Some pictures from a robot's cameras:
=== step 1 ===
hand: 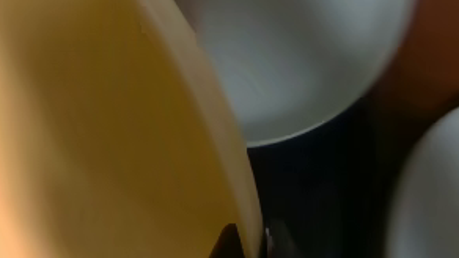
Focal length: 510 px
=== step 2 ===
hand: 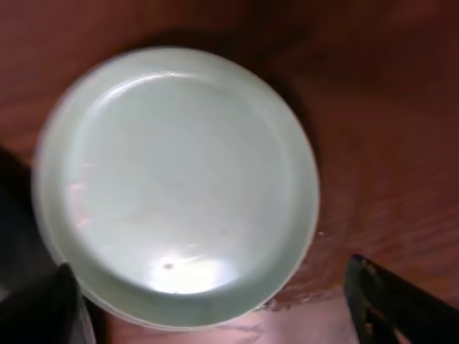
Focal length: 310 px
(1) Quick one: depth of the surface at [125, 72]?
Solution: 19.7 centimetres
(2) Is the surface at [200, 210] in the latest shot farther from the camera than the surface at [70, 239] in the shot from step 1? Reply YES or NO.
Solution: YES
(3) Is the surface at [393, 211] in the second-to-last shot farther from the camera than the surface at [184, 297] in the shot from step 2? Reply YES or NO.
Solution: YES
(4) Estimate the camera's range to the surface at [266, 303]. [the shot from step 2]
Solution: 23.2 centimetres
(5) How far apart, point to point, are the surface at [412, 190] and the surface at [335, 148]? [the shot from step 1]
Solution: 5.9 centimetres
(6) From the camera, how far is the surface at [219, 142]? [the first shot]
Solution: 9.6 centimetres
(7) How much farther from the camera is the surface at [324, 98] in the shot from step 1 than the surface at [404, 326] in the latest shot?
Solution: 22.7 centimetres
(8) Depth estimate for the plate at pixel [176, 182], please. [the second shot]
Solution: 22.1 centimetres
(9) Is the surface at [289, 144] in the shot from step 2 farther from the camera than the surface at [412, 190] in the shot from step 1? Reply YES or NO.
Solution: NO
